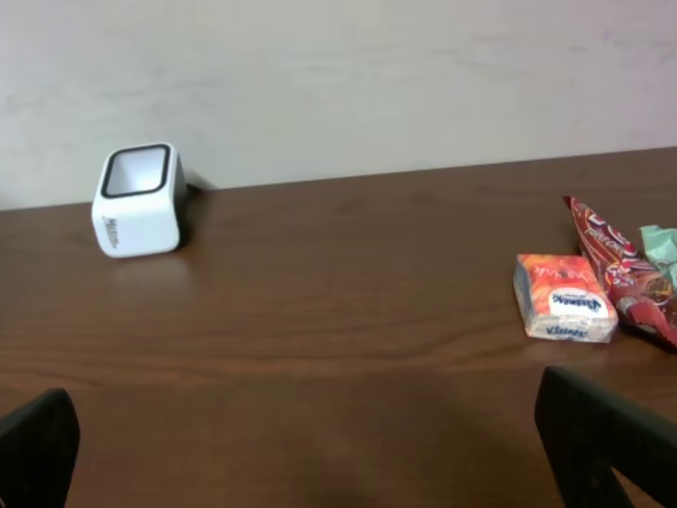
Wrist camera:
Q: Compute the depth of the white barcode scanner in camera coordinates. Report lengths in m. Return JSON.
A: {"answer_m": 0.497}
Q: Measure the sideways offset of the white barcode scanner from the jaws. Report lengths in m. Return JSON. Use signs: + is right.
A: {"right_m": -0.166}
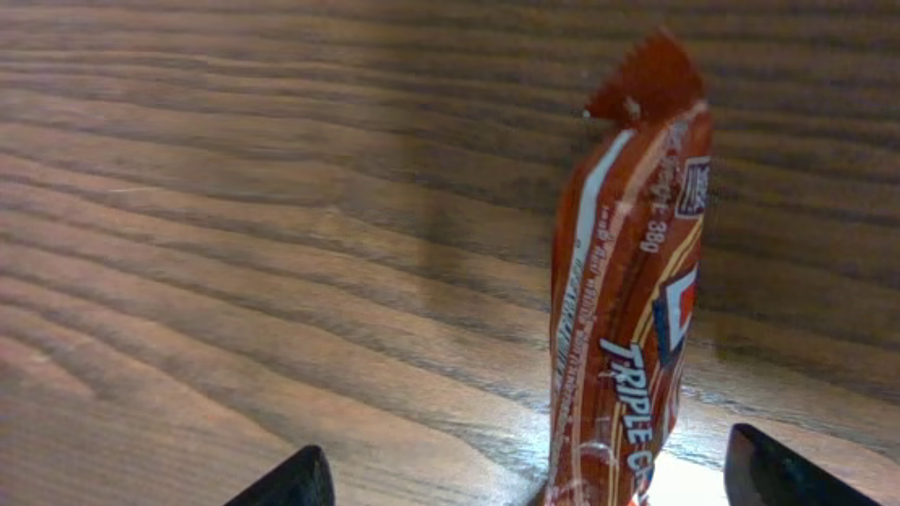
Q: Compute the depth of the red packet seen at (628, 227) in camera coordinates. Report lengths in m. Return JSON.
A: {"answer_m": 0.076}
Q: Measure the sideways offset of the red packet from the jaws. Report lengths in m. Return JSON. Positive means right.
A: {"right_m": 0.017}
